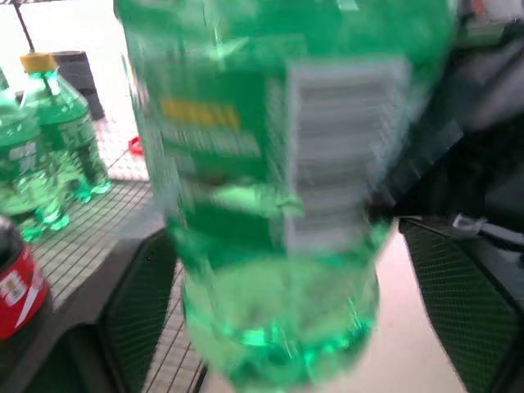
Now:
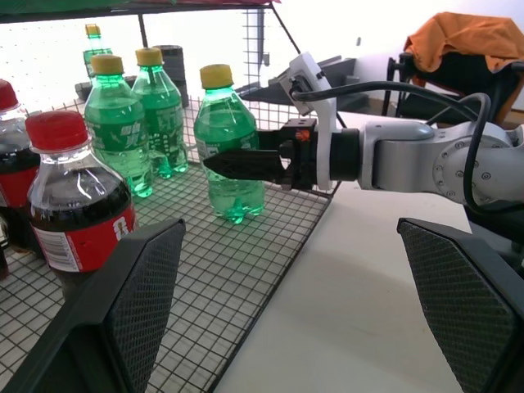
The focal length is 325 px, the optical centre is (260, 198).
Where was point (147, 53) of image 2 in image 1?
[34, 57]
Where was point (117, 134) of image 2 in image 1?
[5, 160]
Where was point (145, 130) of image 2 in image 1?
[44, 150]
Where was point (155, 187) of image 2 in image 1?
[72, 214]
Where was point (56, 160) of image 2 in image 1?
out of view
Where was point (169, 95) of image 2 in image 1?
[73, 105]
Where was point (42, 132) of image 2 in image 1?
out of view
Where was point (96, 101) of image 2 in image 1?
out of view
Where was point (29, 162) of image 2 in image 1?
out of view
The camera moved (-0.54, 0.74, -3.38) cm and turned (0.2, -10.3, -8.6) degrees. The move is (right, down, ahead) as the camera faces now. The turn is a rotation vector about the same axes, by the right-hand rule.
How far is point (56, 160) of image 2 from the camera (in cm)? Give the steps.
Same point in image 1: out of view, so can't triangulate
Estimated depth: about 18.4 cm
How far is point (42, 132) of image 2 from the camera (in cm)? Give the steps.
Same point in image 1: out of view, so can't triangulate
Estimated depth: about 17.7 cm
